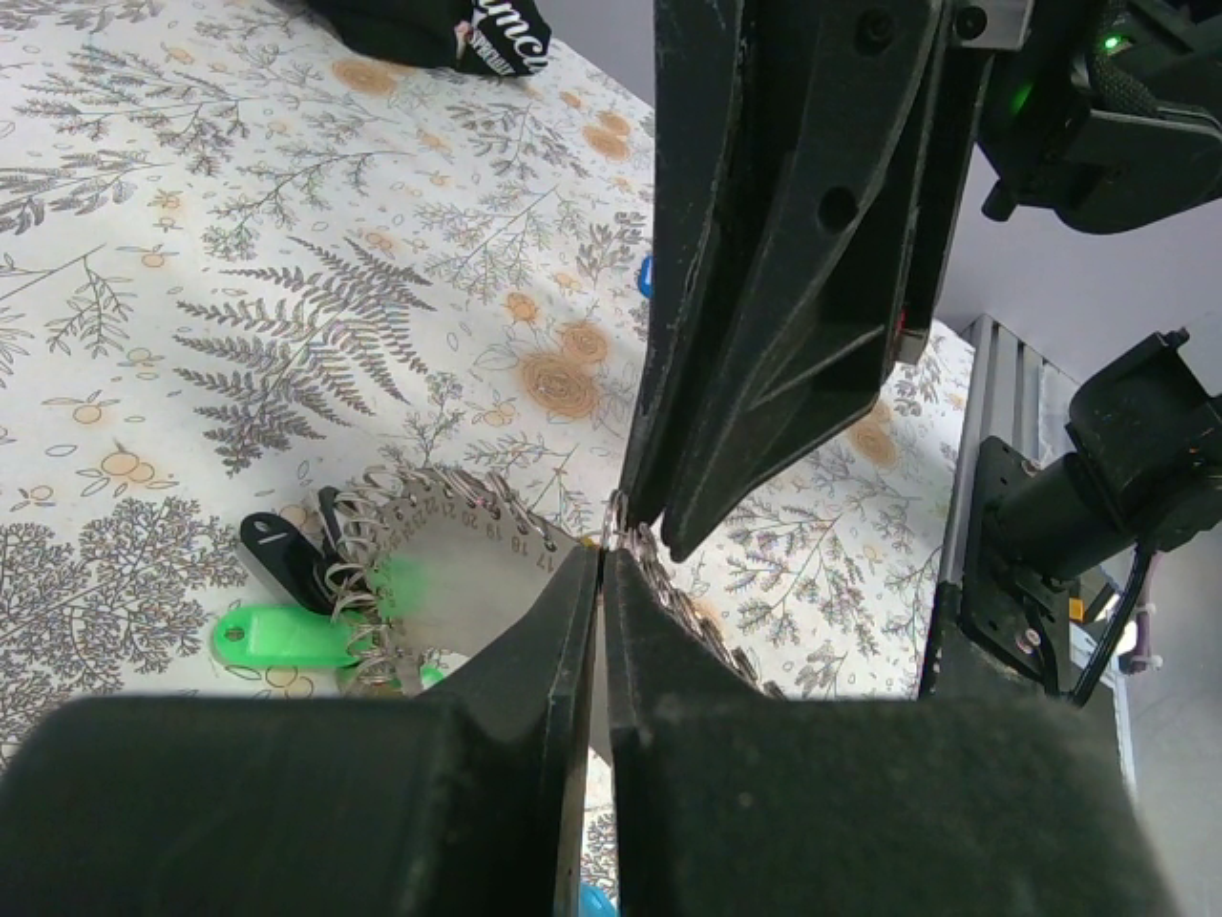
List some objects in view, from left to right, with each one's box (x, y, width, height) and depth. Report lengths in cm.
1. green plastic handle: [212, 606, 145, 63]; 23.7 cm
2. black plastic handle: [239, 512, 93, 103]; 25.3 cm
3. black plastic handle: [317, 487, 25, 67]; 27.1 cm

